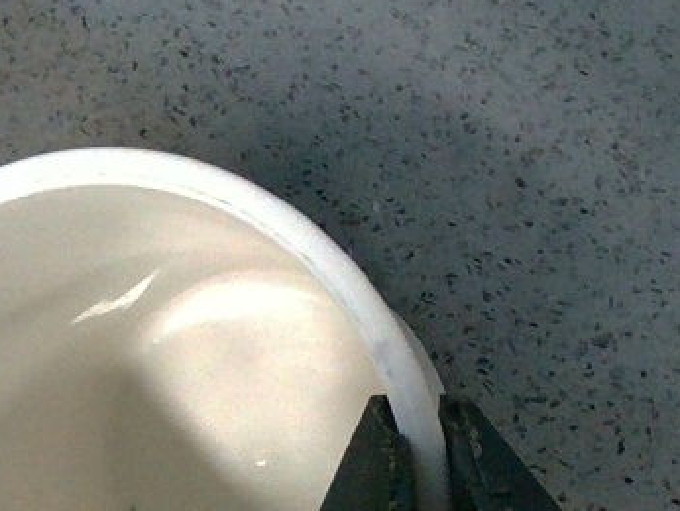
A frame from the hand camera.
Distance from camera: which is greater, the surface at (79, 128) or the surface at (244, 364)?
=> The surface at (79, 128).
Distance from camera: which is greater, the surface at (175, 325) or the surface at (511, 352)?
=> The surface at (511, 352).
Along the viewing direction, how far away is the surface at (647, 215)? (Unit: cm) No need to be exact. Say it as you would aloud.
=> Twenty centimetres.
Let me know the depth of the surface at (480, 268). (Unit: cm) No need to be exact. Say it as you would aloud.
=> Twenty centimetres.
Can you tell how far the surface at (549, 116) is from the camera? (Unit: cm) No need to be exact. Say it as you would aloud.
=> Twenty centimetres.
